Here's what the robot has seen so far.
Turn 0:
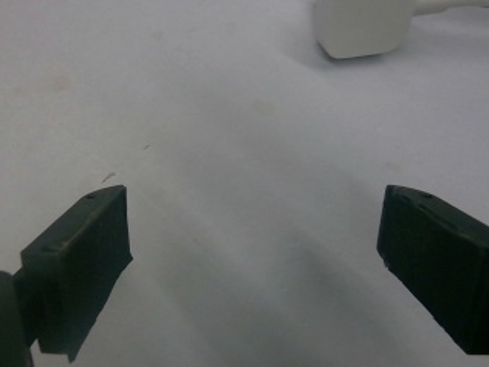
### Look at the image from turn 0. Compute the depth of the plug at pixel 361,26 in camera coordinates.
around 5.5 inches

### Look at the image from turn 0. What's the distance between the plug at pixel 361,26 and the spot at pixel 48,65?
around 5.4 inches

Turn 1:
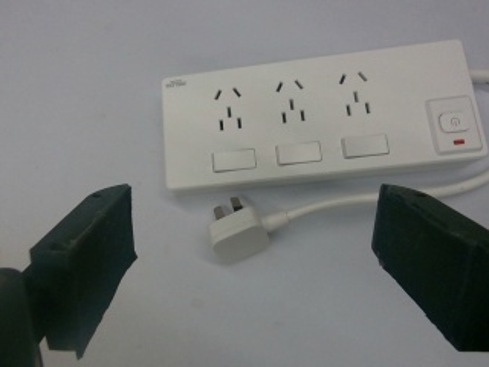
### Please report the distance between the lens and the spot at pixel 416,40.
around 10.4 inches

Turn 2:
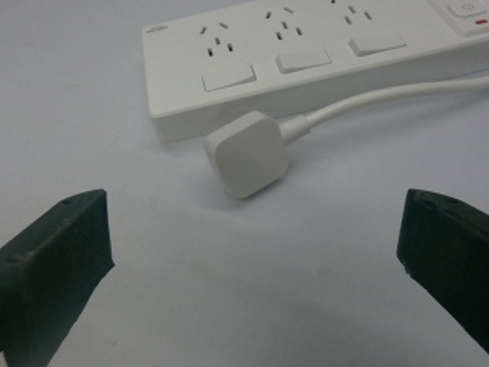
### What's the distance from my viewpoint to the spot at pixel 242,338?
around 5.6 inches

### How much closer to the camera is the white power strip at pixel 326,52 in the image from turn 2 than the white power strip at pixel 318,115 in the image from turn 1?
1.4 inches

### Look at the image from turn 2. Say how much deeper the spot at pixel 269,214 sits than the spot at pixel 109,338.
around 1.1 inches

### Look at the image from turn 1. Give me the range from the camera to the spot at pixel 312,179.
around 9.3 inches

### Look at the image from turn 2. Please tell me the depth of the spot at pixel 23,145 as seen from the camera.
around 8.2 inches

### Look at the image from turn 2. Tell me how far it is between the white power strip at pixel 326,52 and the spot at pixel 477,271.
around 6.0 inches

